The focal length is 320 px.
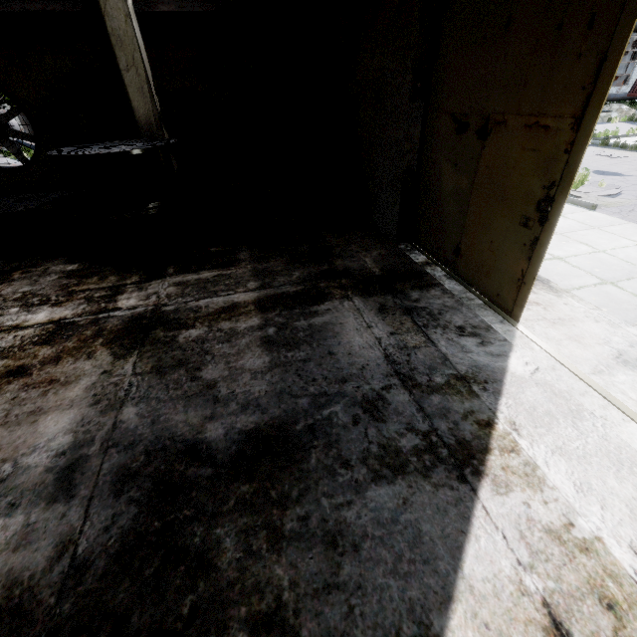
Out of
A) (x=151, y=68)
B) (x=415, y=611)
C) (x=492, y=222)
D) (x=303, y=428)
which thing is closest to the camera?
(x=415, y=611)

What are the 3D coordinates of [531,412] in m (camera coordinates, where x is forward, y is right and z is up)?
(2.80, 1.88, -0.83)

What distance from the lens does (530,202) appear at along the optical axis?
11.0ft

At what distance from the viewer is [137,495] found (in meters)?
2.38

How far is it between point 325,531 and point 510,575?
1114mm

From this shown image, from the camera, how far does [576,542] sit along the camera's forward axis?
2.00 meters

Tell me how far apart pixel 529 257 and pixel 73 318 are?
580 centimetres

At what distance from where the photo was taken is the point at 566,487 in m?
2.28

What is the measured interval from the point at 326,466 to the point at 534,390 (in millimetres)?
2093

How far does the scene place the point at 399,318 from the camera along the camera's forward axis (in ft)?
13.2

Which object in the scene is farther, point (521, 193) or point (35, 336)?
point (35, 336)

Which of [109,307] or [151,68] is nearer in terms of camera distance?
[109,307]

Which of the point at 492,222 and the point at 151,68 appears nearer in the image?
the point at 492,222

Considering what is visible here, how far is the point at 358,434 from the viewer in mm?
2707

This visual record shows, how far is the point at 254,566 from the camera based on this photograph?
198cm

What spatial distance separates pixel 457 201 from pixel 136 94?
6.48 m

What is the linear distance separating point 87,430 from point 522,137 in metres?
5.13

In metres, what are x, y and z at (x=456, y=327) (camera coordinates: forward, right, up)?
(3.83, 1.66, -0.11)

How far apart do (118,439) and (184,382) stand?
741 millimetres

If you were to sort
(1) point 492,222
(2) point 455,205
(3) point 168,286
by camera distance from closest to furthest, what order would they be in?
(1) point 492,222 → (2) point 455,205 → (3) point 168,286

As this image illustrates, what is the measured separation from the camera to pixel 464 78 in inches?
156

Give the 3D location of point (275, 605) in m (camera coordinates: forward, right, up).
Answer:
(1.83, -0.25, -1.65)

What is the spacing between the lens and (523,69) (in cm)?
318
